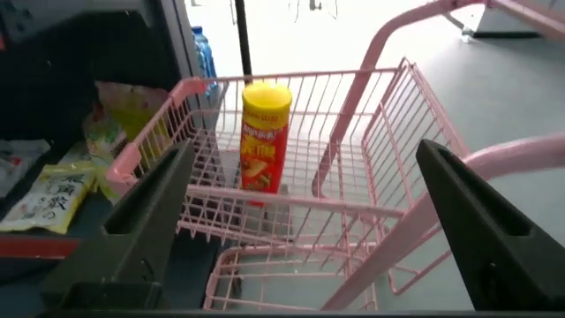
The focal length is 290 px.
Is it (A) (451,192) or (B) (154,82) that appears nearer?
(A) (451,192)

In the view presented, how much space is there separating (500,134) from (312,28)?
1822mm

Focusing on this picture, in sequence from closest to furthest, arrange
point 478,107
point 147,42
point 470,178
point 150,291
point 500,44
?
point 150,291 < point 470,178 < point 147,42 < point 478,107 < point 500,44

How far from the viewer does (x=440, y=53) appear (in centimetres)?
225.6

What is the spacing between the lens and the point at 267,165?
429mm

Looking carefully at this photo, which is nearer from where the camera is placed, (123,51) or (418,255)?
(123,51)

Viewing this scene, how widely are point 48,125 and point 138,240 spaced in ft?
2.701

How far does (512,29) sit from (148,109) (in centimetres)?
291.7

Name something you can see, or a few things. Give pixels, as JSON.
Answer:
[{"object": "cart", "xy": [300, 199]}]

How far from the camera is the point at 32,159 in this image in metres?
0.679

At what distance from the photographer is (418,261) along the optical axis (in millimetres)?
1073

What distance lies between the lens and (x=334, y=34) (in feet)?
8.588

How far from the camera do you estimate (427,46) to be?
237.4 cm

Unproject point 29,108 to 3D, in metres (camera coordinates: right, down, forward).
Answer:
(-0.583, -0.119, 0.671)

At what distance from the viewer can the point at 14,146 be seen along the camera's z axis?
2.305 ft

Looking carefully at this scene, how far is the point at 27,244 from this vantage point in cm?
53.4

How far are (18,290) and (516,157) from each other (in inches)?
46.50

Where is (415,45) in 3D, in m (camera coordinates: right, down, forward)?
(1.104, -0.944, 2.400)
